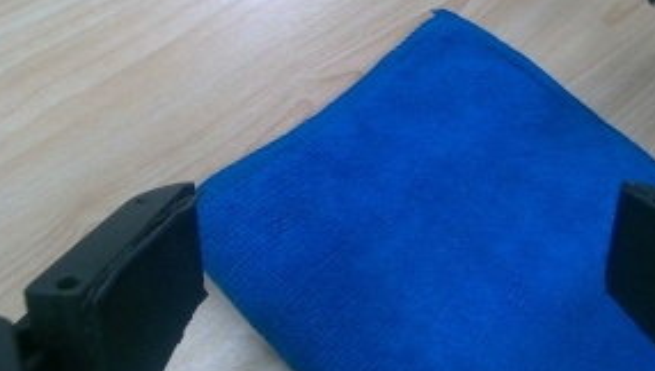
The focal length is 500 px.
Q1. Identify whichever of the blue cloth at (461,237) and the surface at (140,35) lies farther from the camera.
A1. the surface at (140,35)

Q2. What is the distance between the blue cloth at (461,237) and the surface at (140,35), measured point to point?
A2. around 15.3cm

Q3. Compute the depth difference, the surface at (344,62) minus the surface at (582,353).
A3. around 5.5cm

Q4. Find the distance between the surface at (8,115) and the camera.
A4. around 19.0cm

